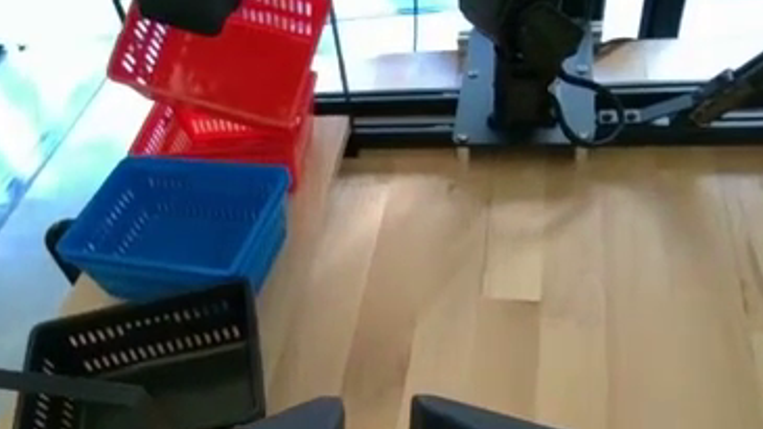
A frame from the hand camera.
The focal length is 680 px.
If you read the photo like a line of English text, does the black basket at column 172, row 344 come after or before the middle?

Before

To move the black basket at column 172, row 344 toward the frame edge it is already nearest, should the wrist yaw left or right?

Right

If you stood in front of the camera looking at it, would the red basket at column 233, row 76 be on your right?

Yes

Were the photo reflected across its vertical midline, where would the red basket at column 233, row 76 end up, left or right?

Right

